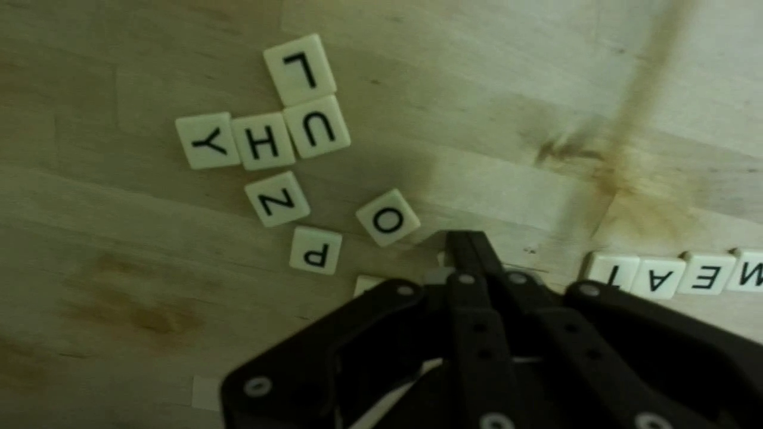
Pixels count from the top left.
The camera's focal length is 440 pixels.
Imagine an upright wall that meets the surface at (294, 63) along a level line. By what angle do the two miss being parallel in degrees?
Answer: 89
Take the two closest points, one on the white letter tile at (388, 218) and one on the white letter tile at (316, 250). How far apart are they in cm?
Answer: 1
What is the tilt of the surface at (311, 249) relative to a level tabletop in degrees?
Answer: 0
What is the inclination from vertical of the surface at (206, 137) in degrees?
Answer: 90
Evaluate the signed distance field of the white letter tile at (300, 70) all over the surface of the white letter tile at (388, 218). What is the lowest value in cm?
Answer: 4
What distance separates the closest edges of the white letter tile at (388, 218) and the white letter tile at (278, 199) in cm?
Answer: 2
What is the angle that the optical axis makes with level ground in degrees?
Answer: 63
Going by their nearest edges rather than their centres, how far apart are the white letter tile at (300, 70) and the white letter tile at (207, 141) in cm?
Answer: 2
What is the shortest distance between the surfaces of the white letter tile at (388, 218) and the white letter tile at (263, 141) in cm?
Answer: 3
